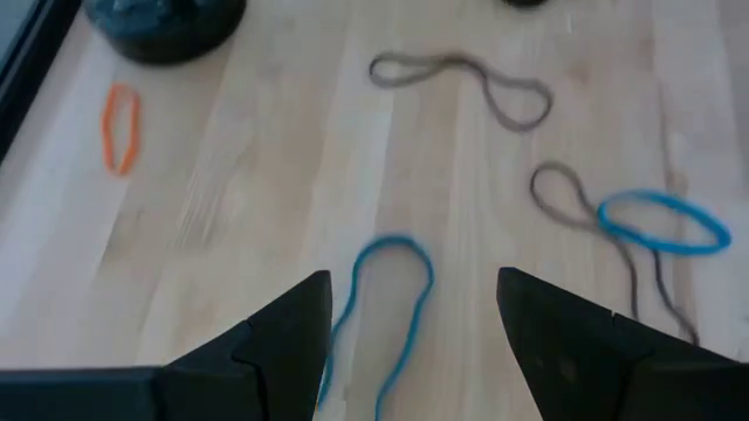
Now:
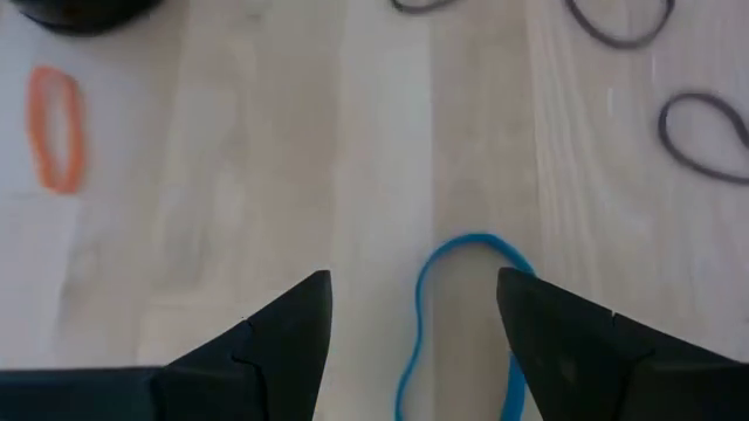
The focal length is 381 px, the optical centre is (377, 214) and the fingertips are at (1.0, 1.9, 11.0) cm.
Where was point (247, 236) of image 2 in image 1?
[246, 220]
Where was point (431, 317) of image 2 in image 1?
[362, 291]
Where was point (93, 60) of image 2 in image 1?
[156, 84]
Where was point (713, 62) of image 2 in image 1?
[571, 147]
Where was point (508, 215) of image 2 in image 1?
[425, 228]
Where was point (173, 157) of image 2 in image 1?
[202, 159]
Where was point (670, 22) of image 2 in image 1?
[548, 117]
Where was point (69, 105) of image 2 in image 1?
[133, 113]
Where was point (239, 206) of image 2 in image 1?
[244, 198]
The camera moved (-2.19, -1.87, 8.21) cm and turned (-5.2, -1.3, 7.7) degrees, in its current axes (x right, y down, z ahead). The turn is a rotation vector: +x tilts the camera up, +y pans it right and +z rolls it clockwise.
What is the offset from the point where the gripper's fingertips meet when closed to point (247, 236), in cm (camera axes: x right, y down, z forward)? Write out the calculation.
In image 1: (246, 220)
Lens distortion: small
Without the rotation = (246, 220) rotated by (5.2, 1.3, -7.7) degrees = (255, 202)
Disparity in y = 202 - 236 = -34 px
Pixels from centre = 202 - 214 = -12 px
Depth = (focal length * move down - pixels from centre * move ahead) / disparity = (381 * (-1.87) - (-12) * 8.21) / (-34) = (-712.47 - (-98.52)) / (-34) = -613.95 / (-34) = 18.1 cm
Right of the camera = (x - centre x) * depth / focal length = (247 - 377) * 18.1 / 381 = -6.2 cm
Down from the camera = (y - centre y) * depth / focal length = (236 - 214) * 18.1 / 381 = 1.0 cm
Offset = (right, down, depth) - fingertips = (-6.2, 1.0, 18.1) - (1.0, 1.9, 11.0) = (-7.2, -0.9, 7.1) cm
Between the fingers? no
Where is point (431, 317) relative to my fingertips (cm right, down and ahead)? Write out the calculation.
In image 1: (362, 291)
Lens distortion: small
Without the rotation = (362, 291) rotated by (5.2, 1.3, -7.7) degrees = (379, 256)
Disparity in y = 256 - 317 = -61 px
Pixels from centre = 256 - 214 = 42 px
Depth = (focal length * move down - pixels from centre * move ahead) / disparity = (381 * (-1.87) - 42 * 8.21) / (-61) = (-712.47 - 344.82) / (-61) = -1057.29 / (-61) = 17.3 cm
Right of the camera = (x - centre x) * depth / focal length = (431 - 377) * 17.3 / 381 = 2.5 cm
Down from the camera = (y - centre y) * depth / focal length = (317 - 214) * 17.3 / 381 = 4.7 cm
Offset = (right, down, depth) - fingertips = (2.5, 4.7, 17.3) - (1.0, 1.9, 11.0) = (1.5, 2.8, 6.3) cm
Between the fingers? no
